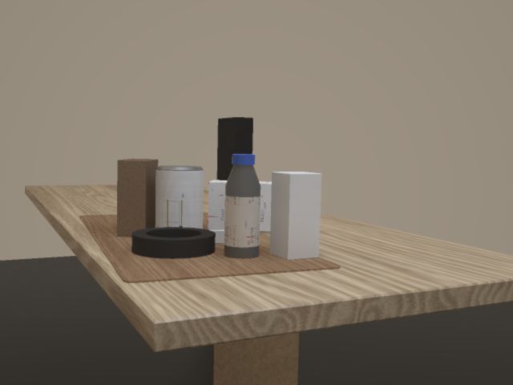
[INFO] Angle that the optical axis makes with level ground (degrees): 5
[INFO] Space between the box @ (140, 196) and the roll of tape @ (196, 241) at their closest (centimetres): 5.9
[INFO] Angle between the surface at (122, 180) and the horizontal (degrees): 90
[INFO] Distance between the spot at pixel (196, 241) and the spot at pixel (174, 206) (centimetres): 13.7
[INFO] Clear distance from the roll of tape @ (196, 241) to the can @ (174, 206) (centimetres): 2.6
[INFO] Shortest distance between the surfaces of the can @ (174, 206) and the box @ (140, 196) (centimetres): 1.2
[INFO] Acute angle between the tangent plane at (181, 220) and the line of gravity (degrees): 0
